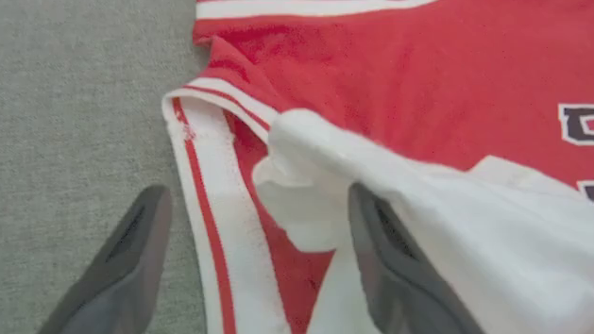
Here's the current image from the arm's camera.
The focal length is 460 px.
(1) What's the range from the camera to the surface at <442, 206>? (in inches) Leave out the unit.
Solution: 4
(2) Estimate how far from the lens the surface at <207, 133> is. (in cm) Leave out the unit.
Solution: 16
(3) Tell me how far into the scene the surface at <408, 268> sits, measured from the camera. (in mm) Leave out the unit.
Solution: 83
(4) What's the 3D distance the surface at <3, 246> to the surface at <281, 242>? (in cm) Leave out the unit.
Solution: 9
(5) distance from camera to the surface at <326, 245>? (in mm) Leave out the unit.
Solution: 135
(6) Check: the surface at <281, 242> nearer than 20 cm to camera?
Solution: Yes.
